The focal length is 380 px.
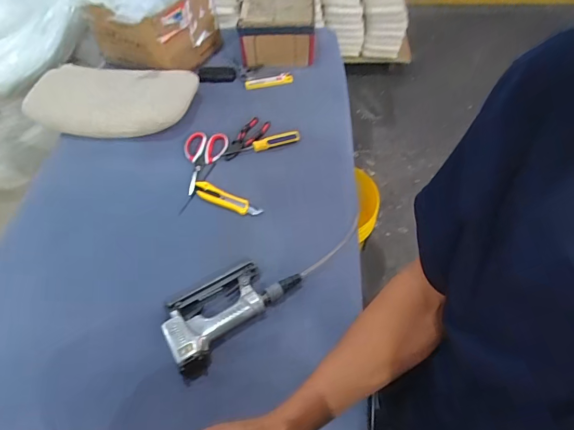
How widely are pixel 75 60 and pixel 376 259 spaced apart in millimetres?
1328

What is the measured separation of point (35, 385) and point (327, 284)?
589 mm

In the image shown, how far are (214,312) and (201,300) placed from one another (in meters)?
0.032

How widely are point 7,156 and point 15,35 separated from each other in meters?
0.650

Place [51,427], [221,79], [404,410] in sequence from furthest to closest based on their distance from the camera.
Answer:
1. [221,79]
2. [51,427]
3. [404,410]

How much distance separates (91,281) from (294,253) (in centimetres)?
44.1

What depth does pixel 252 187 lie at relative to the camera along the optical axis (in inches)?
34.83

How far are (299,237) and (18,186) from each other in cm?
161.4

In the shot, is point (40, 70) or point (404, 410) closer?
point (404, 410)

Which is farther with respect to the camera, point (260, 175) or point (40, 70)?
point (40, 70)

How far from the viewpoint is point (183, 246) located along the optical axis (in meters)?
0.829

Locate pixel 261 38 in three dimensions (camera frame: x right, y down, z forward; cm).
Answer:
(-6.8, -47.8, 103.2)

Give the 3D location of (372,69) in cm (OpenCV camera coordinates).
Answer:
(47.5, -81.1, 212.8)

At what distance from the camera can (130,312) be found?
2.610 ft

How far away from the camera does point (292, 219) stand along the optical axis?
3.011 ft

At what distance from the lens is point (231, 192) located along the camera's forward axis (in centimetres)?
87.7

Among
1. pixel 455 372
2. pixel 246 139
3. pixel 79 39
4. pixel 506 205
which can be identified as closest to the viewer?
pixel 506 205

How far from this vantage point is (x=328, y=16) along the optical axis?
6.155 feet

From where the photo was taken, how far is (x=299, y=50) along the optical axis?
107.2 cm

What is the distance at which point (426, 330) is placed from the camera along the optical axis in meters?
0.403

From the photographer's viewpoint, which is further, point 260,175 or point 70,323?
point 260,175

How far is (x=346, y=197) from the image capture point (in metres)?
0.935

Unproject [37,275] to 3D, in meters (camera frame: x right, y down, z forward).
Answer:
(-0.472, 0.115, 0.722)
